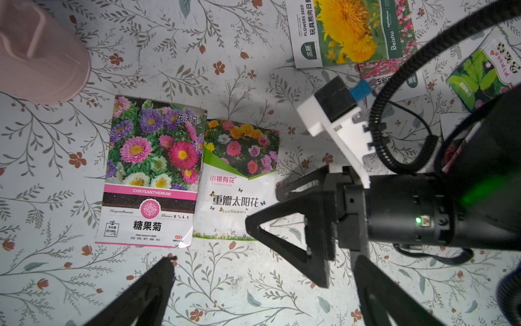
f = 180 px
Once the photo is flipped left to right, which side of the frame holds the chrysanthemum packet near [154, 157], right or left?
A. right
B. left
Answer: A
If the picture were mirrored top-to-bottom, would the chrysanthemum packet near [154, 157] then sit nearer the top edge than the sunflower packet near [340, 32]?
A. no
B. yes
Answer: B
If the image is given a quarter turn clockwise, would the sunflower packet near [340, 32] end up above or below the chrysanthemum packet near [154, 157]?
A. above
B. below
Answer: B
Suppose the sunflower packet near [340, 32] gets bumped rightward in the photo. Does that move it toward the centre?
A. no
B. yes
Answer: A
